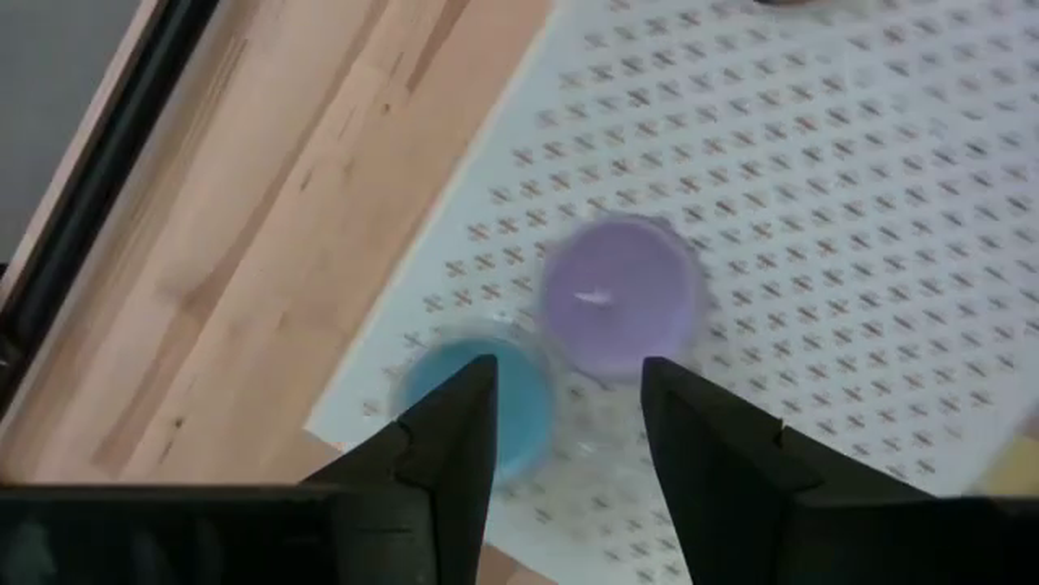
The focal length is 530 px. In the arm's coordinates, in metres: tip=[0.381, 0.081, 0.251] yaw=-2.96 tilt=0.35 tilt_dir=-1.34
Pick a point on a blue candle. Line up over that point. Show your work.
Blue candle: pixel (525, 408)
Going straight down, the gripper lands at: (559, 356)
Offset right in the picture ~ -0.011 m
Offset up in the picture ~ -0.017 m
Picture right, in the arm's axes = (cos(yaw), sin(yaw)) = (cos(-2.96), sin(-2.96)) = (-0.984, -0.181)
Picture up, in the arm's axes = (-sin(yaw), cos(yaw)) = (0.181, -0.984)
Move = offset right * picture right + offset up * picture up = -0.011 * (-0.984, -0.181) + (-0.017) * (0.181, -0.984) = (0.008, 0.019) m
New position = tip + move = (0.381, 0.081) + (0.008, 0.019) = (0.389, 0.100) m
Length of the move = sqrt(0.008**2 + 0.019**2) = 0.021 m
Lined up already (within 0.02 m)? 0.021 >= 0.02, so no
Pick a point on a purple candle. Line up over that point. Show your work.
Purple candle: pixel (622, 311)
Going straight down, the gripper lands at: (559, 356)
Offset right in the picture ~ 0.020 m
Offset up in the picture ~ 0.014 m
Picture right, in the arm's axes = (cos(yaw), sin(yaw)) = (cos(-2.96), sin(-2.96)) = (-0.984, -0.181)
Picture up, in the arm's axes = (-sin(yaw), cos(yaw)) = (0.181, -0.984)
Move = offset right * picture right + offset up * picture up = 0.020 * (-0.984, -0.181) + 0.014 * (0.181, -0.984) = (-0.017, -0.017) m
New position = tip + move = (0.381, 0.081) + (-0.017, -0.017) = (0.364, 0.064) m
Length of the move = sqrt((-0.017)**2 + (-0.017)**2) = 0.024 m
Lined up already (within 0.02 m)? 0.024 >= 0.02, so no
